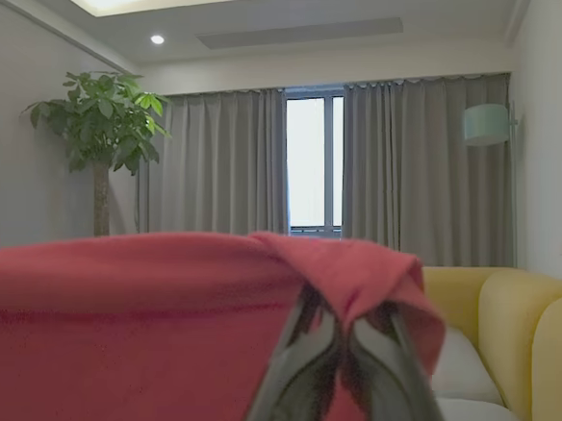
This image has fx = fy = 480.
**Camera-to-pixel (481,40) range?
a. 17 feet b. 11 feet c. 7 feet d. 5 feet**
b. 11 feet

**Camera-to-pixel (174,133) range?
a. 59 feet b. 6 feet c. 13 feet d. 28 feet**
c. 13 feet

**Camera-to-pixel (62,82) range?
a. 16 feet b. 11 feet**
b. 11 feet

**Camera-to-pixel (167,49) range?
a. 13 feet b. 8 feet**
a. 13 feet

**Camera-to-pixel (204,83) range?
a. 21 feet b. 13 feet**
b. 13 feet

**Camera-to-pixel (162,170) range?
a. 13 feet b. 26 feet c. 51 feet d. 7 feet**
a. 13 feet

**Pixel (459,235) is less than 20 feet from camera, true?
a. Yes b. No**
a. Yes

